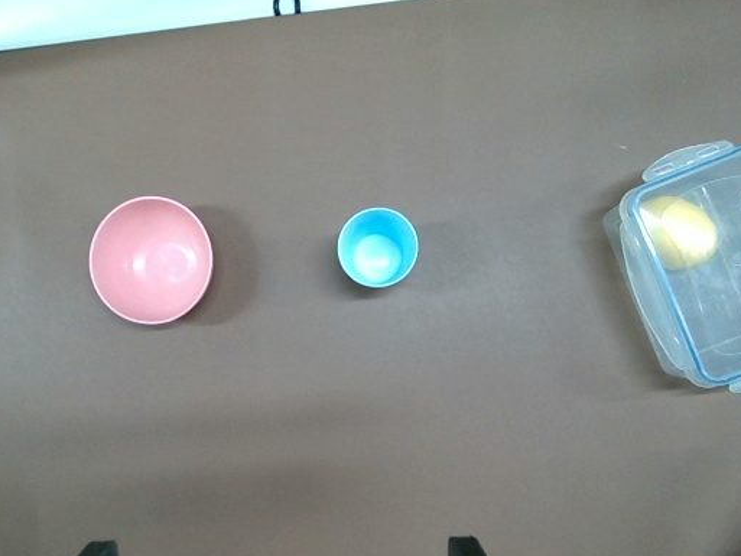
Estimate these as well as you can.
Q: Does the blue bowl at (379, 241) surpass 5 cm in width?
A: yes
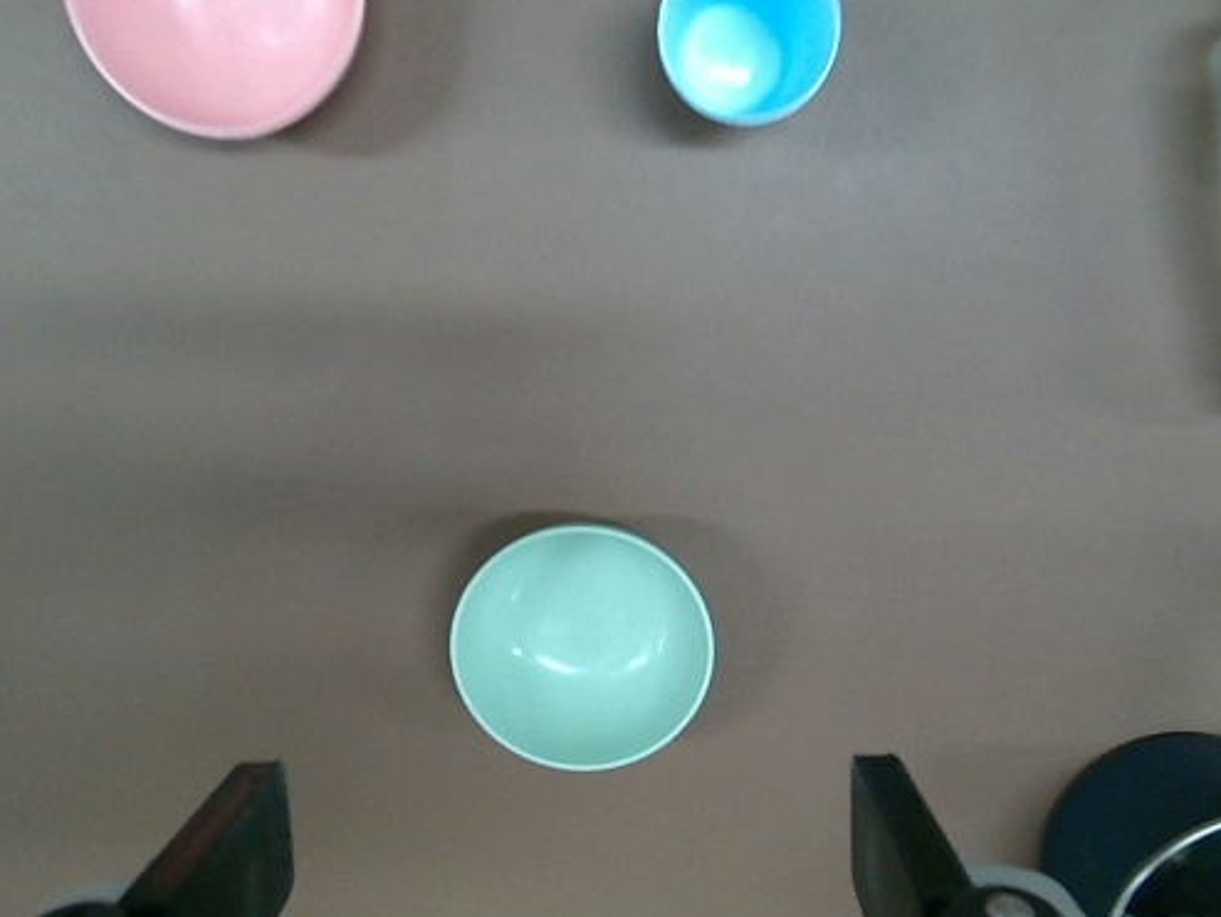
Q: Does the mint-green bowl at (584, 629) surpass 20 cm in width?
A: no
